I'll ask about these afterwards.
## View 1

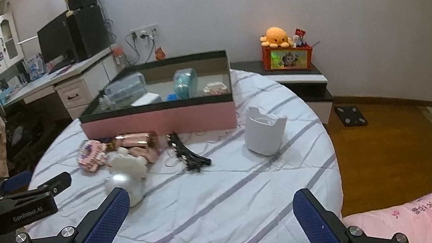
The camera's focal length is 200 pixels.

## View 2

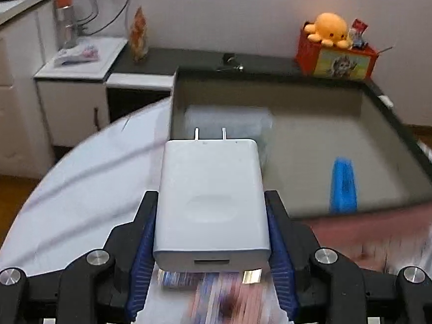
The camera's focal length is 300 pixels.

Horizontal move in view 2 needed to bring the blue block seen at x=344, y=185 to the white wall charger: left.
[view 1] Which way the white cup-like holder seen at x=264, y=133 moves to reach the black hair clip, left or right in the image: left.
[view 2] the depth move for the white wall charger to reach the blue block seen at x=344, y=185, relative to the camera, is farther
